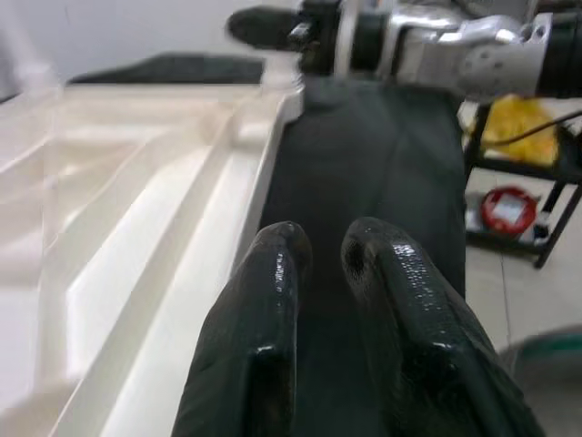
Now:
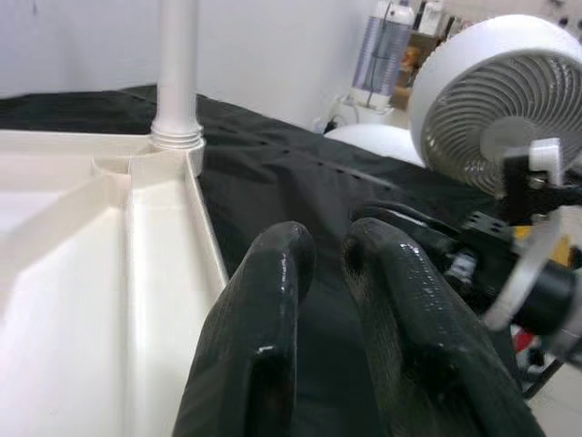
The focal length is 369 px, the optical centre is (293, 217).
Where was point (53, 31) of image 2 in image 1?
[77, 19]
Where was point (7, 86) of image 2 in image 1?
[59, 71]
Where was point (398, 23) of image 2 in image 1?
out of view
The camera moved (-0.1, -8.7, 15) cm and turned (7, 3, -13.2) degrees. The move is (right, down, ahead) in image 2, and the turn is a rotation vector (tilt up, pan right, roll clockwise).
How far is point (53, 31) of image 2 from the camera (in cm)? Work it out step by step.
In image 1: (77, 19)
Lens distortion: small
With the camera's turn undone = (77, 19) rotated by (-7, -3, 13.2) degrees = (110, 25)
Parallax in x = 110 - 53 = 57 px
Pixels from centre = 110 - 293 = -183 px
Depth = (focal length * move right - pixels from centre * move ahead) / parallax = (369 * (-0.1) - (-183) * 15) / 57 = (-36.9 - (-2745)) / 57 = 2708.1 / 57 = 47.5 cm
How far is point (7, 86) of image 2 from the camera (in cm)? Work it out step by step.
In image 1: (59, 71)
Lens distortion: small
With the camera's turn undone = (59, 71) rotated by (-7, -3, 13.2) degrees = (78, 67)
Parallax in x = 78 - 7 = 71 px
Pixels from centre = 78 - 293 = -215 px
Depth = (focal length * move right - pixels from centre * move ahead) / parallax = (369 * (-0.1) - (-215) * 15) / 71 = (-36.9 - (-3225)) / 71 = 3188.1 / 71 = 44.9 cm
